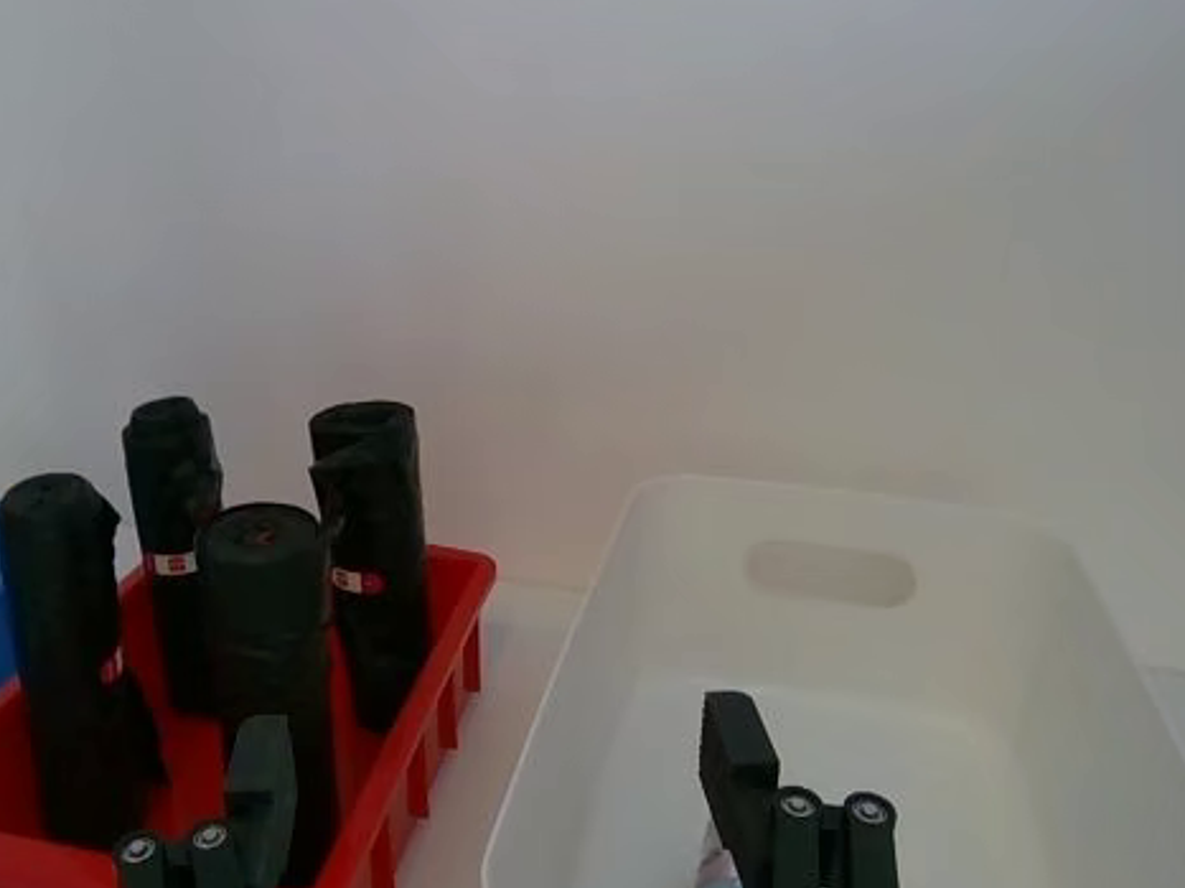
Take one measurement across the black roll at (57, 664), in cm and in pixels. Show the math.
Real size: about 3.8 cm
Opposite edges: (18, 671), (121, 654)
Size in pixels = sqrt((121 - 18)^2 + (671 - 654)^2) = 104 px
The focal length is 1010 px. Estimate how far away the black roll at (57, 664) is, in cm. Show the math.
Distance from the camera = focal length * real size / size in pixels = 1010 * 3.8 / 104 = 36.9 cm
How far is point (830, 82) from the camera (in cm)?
47.7
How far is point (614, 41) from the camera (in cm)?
49.9
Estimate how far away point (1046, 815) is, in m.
0.40
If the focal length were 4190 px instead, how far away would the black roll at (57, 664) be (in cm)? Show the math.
Distance from the camera = focal length * real size / size in pixels = 4190 * 3.8 / 104 = 153.1 cm
